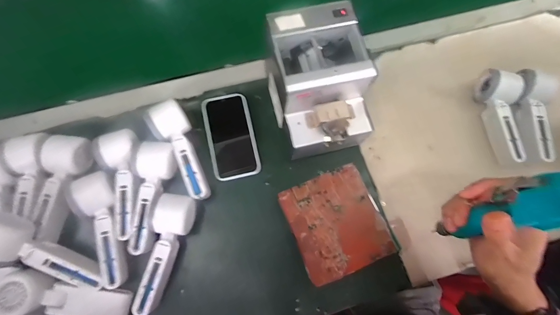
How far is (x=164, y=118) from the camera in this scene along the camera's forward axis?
0.453 meters

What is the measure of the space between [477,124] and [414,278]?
297 millimetres

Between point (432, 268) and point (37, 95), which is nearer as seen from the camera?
point (432, 268)

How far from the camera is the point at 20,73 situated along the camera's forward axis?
849mm

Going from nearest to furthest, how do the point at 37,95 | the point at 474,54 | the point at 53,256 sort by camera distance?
the point at 53,256 < the point at 474,54 < the point at 37,95

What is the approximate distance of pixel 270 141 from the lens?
48.7cm

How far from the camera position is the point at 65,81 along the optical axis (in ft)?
3.187

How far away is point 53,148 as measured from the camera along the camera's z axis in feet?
1.381

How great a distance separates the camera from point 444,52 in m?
0.540

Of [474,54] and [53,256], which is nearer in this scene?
[53,256]

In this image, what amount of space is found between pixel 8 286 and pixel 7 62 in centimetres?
75.0

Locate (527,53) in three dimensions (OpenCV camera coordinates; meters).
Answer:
(0.474, -0.200, 0.556)

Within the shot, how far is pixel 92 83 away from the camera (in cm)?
104.7

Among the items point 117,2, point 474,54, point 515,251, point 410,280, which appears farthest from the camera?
point 117,2

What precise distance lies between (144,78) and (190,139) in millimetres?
878

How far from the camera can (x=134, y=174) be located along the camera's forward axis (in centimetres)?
42.7

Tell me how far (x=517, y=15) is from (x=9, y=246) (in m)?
0.936

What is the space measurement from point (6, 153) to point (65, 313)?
0.242 metres

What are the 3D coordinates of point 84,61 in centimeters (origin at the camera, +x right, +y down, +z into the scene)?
(-68.7, -33.6, 101.8)

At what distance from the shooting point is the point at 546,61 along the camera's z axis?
56.0 centimetres

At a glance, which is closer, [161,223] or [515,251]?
[515,251]

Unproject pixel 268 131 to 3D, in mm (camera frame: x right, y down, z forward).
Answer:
(-20, -44, 491)

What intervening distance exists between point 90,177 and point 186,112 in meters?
0.173
